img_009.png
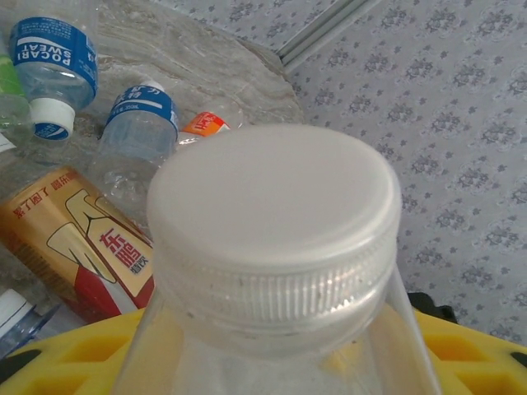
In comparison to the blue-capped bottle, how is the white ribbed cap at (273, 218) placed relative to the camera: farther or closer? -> closer
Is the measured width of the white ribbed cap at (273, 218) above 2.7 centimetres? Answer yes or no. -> yes
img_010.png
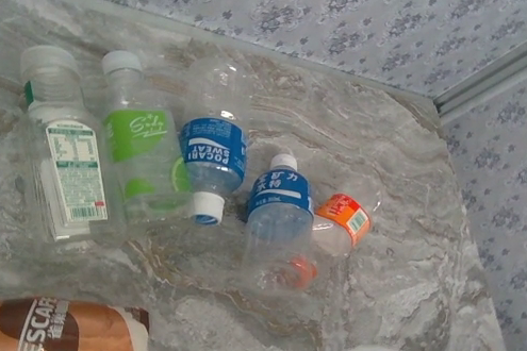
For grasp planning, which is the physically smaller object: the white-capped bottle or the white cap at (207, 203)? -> white cap
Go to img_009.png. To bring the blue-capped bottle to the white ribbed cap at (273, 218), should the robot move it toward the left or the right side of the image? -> right
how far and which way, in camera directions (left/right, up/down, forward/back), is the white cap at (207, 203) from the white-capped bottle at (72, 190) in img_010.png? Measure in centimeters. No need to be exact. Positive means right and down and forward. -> [7, 0, 8]
